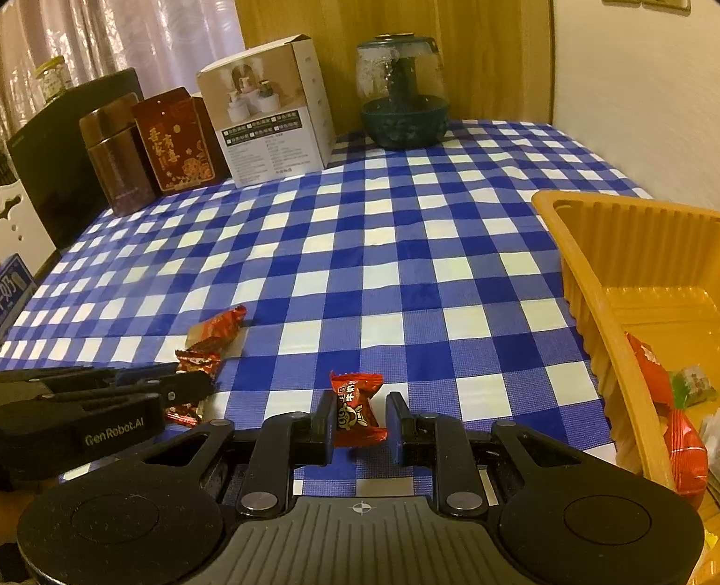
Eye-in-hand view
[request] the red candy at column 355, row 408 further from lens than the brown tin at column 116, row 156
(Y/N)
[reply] N.
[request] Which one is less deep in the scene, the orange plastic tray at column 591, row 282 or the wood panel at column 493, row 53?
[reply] The orange plastic tray.
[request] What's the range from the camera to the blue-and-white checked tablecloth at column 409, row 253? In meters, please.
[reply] 0.276 m.
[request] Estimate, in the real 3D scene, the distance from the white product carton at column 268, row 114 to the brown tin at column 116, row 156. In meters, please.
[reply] 0.268 m.
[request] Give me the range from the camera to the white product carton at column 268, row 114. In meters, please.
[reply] 0.384 m.
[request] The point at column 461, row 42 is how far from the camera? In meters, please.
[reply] 0.432 m.
